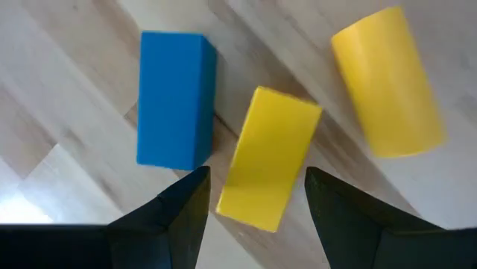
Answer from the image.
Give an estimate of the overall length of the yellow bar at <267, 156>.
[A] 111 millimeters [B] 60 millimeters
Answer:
B
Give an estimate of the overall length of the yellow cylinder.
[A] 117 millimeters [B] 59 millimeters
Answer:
B
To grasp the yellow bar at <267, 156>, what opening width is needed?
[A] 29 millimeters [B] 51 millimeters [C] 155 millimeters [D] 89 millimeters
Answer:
A
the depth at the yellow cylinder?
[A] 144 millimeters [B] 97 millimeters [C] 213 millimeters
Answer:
B
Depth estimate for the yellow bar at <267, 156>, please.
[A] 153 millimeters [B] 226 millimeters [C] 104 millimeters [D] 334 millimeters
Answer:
C
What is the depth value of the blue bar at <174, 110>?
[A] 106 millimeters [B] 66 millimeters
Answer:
A
